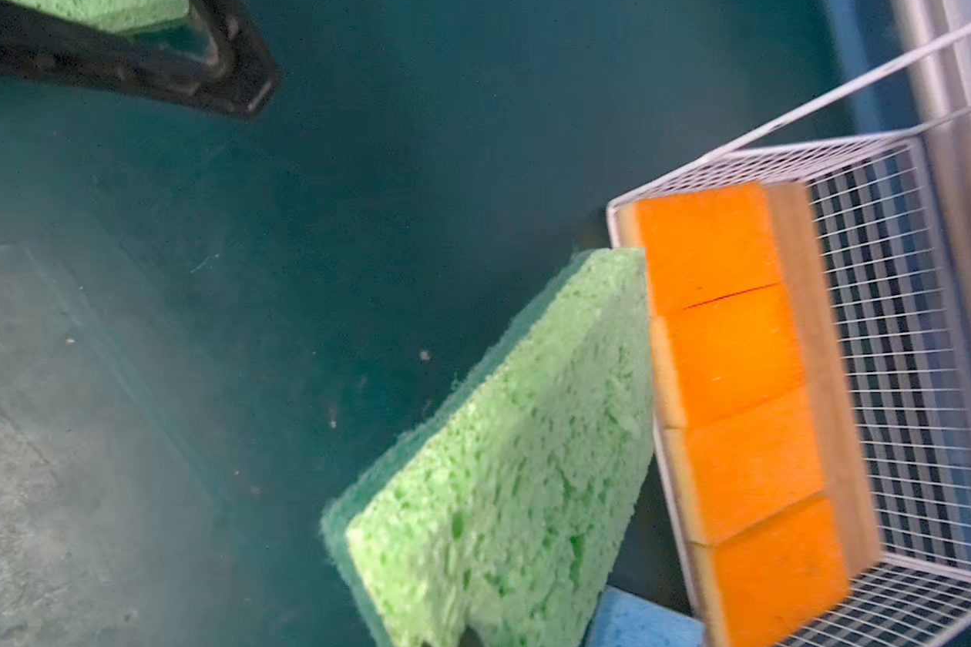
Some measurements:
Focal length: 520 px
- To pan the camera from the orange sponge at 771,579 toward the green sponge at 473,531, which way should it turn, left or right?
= left
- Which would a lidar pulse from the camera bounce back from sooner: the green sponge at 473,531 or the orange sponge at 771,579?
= the green sponge
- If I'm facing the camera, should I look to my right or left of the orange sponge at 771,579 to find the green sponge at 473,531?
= right
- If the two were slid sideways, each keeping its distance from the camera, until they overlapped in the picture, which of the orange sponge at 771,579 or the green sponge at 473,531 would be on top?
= the green sponge
